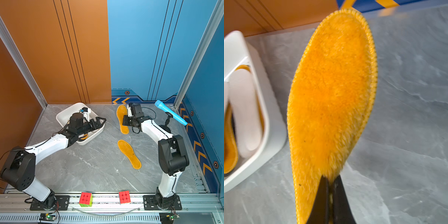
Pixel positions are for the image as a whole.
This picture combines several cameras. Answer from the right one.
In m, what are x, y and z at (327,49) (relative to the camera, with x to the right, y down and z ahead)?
(-0.009, -0.056, 0.121)

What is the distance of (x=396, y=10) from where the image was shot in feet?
0.885

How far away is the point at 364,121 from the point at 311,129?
45 millimetres

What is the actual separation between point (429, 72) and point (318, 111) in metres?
0.210

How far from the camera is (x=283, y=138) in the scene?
10.10 inches

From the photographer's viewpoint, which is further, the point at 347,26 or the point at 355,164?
the point at 355,164

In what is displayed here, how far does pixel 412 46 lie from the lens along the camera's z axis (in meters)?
0.235

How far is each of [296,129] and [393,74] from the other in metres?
0.202

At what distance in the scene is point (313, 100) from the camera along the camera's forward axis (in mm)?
115

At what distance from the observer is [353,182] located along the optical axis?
8.44 inches

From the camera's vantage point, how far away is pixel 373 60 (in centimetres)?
9.7

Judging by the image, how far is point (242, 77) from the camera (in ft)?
1.069

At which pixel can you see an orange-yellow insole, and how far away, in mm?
[330, 92], 109 mm

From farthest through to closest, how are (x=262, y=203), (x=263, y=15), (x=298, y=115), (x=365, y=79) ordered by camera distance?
(x=263, y=15) → (x=262, y=203) → (x=298, y=115) → (x=365, y=79)

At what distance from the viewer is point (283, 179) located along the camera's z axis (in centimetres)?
25.9

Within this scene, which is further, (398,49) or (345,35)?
(398,49)

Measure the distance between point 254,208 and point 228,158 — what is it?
0.118m

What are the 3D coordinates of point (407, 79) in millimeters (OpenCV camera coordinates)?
(125, -53, 224)
